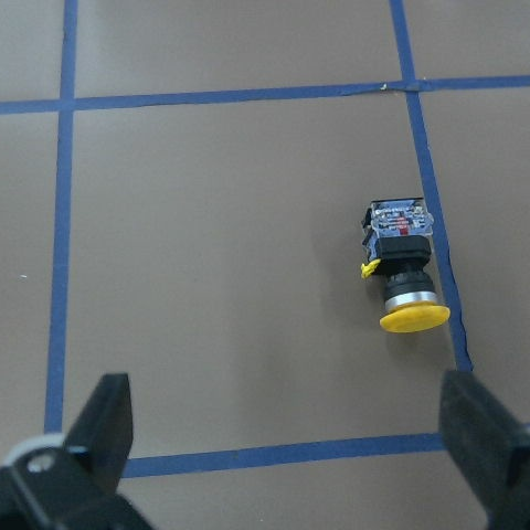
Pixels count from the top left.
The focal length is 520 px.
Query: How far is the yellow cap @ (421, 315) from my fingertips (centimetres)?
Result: 15.2 cm
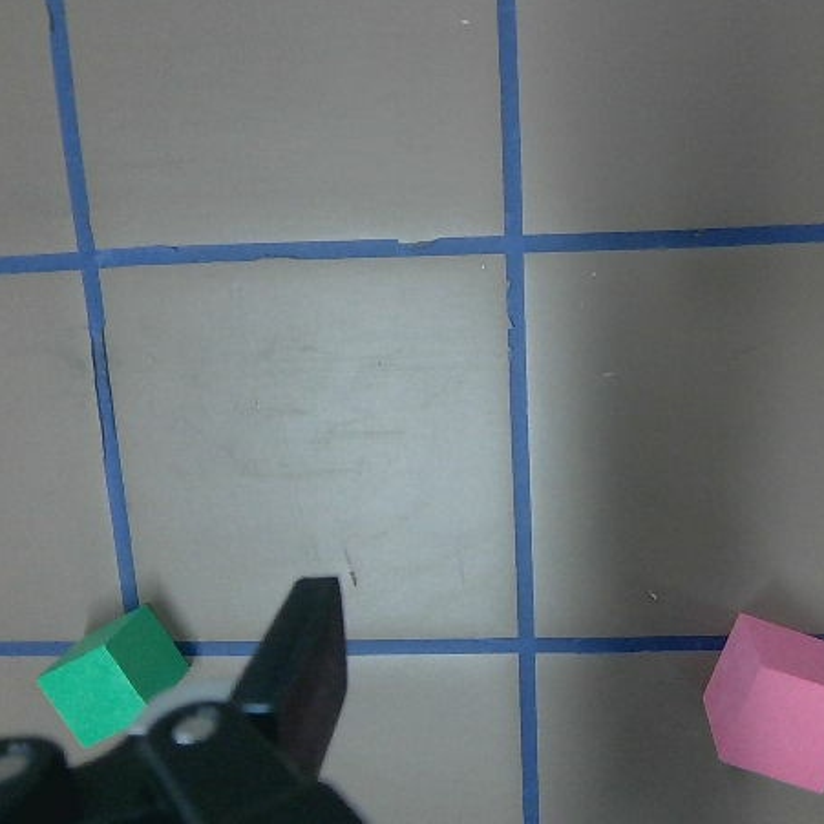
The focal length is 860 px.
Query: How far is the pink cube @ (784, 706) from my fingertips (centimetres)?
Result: 33.4 cm
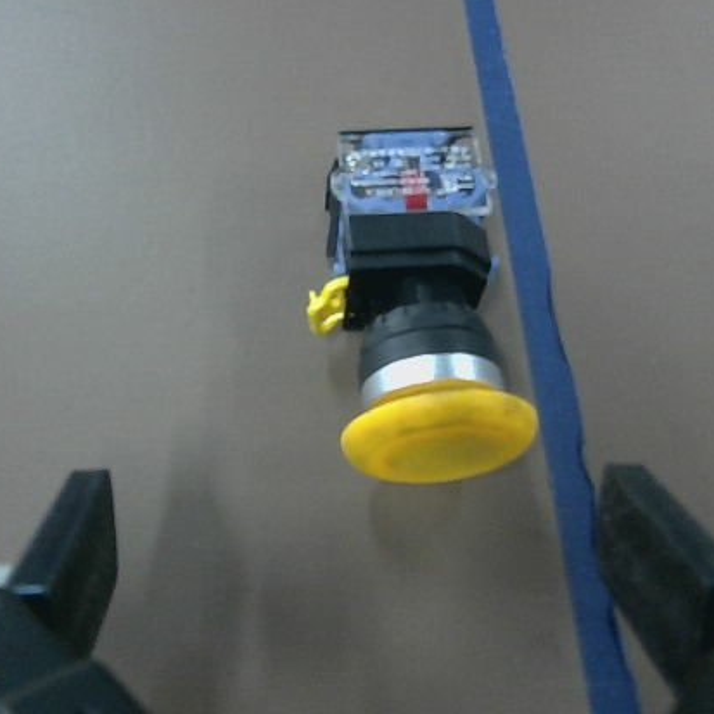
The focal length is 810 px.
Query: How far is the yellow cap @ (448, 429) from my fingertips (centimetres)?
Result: 2.3 cm
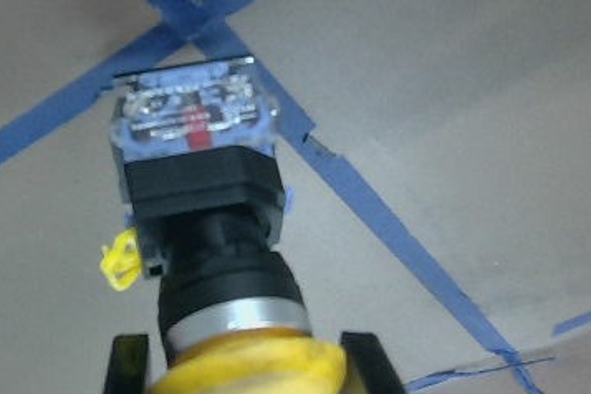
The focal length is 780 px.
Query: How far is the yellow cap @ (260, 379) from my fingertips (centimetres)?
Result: 2.2 cm
